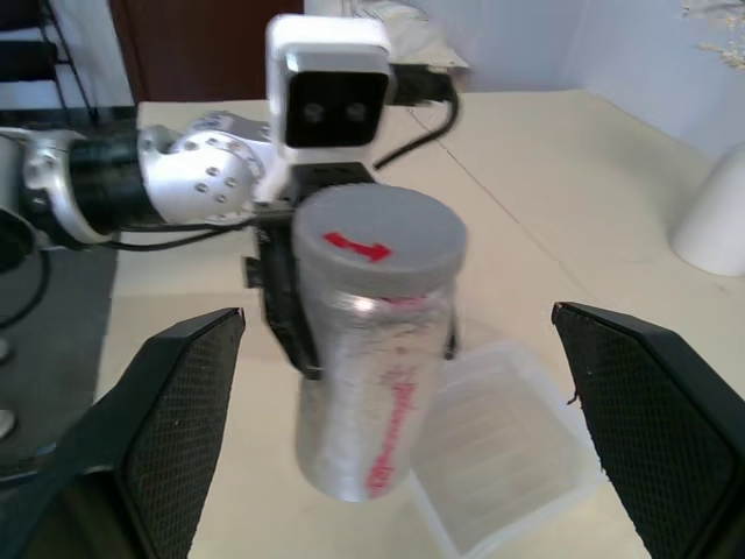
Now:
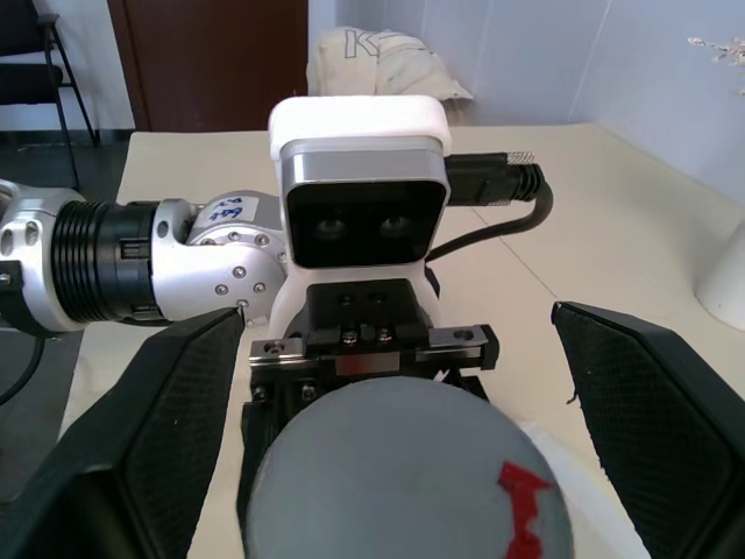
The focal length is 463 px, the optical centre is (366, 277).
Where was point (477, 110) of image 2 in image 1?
[473, 78]
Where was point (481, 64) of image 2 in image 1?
[475, 33]
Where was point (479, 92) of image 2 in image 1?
[474, 61]
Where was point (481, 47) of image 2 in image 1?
[475, 15]
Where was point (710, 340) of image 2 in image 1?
[675, 278]
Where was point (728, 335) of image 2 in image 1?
[692, 275]
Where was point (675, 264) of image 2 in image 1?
[650, 215]
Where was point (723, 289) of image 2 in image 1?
[689, 233]
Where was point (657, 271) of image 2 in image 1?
[632, 221]
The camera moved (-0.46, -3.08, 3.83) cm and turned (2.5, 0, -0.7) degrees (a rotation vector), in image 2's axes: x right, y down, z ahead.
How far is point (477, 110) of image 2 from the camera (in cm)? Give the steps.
In image 1: (473, 78)
Lens distortion: small
Corrected for the turn = (473, 78) rotated by (-2.5, 0, 0.7) degrees = (473, 103)
Shift in y = 103 - 110 = -7 px, too small to triangulate
Depth ~ 114.0 cm
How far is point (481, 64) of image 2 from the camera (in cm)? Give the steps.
In image 1: (475, 33)
Lens distortion: small
Corrected for the turn = (475, 33) rotated by (-2.5, 0, 0.7) degrees = (475, 60)
Shift in x = 475 - 481 = -6 px, too small to triangulate
Depth ~ 110.0 cm
